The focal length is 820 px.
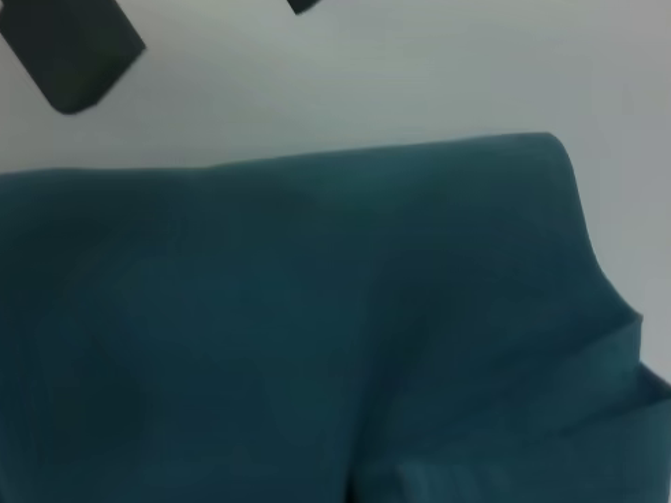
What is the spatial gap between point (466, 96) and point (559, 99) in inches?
2.24

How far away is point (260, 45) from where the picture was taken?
308 mm

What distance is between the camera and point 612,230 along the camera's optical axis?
368 mm

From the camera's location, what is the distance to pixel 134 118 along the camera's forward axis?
268mm

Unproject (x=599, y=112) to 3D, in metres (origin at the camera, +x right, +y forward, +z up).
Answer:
(0.124, 0.397, 0.065)

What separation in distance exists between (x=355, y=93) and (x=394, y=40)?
0.039m

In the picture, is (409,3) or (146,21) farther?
(409,3)

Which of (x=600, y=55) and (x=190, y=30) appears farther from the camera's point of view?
(x=600, y=55)

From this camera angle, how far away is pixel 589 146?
0.384 meters

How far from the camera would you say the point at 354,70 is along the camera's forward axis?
328mm

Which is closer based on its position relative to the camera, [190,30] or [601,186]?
[190,30]

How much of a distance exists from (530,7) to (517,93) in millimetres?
57

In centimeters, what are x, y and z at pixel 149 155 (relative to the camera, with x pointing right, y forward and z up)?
(-6.0, 26.6, 3.1)

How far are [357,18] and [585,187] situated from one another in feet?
0.410

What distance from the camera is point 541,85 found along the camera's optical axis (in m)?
0.384

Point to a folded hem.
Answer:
(522,499)

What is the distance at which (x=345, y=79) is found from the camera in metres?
0.323

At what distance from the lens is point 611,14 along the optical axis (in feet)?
1.423
